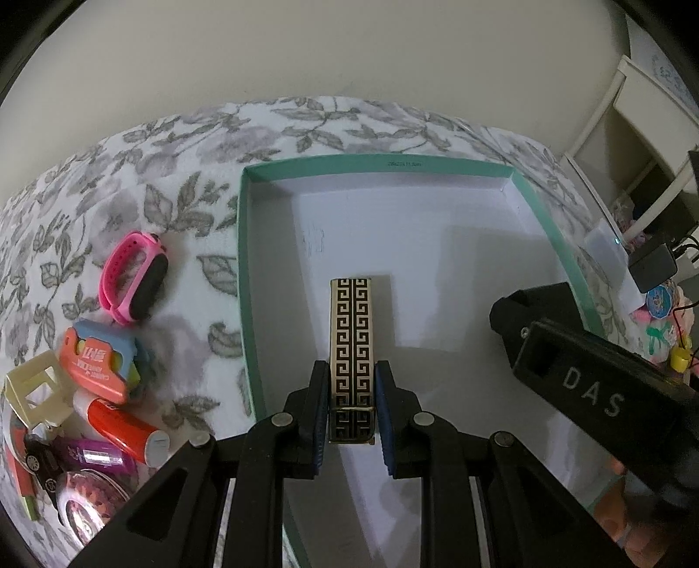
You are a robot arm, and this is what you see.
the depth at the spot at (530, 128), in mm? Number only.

300

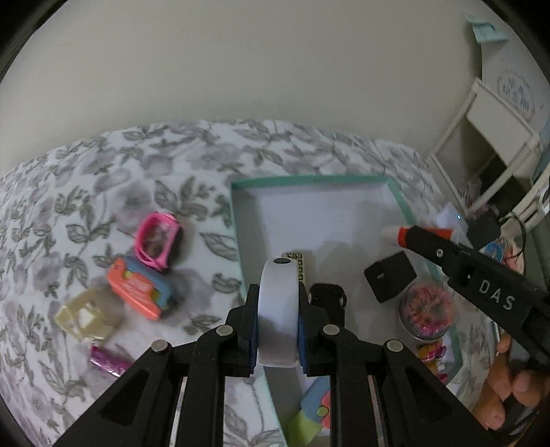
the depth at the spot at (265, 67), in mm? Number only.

271

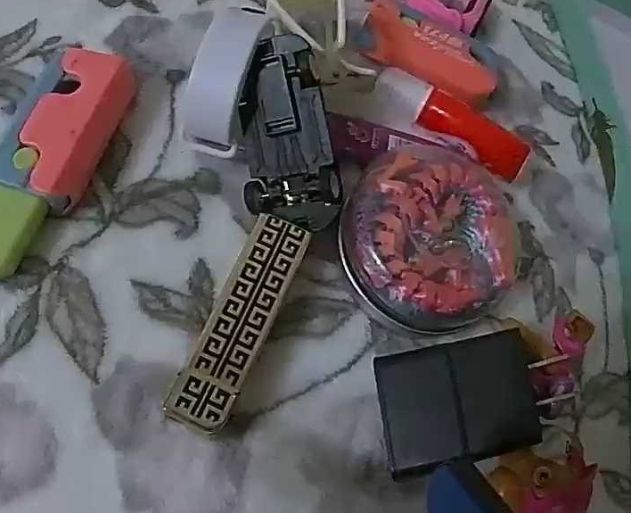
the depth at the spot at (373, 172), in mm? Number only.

204

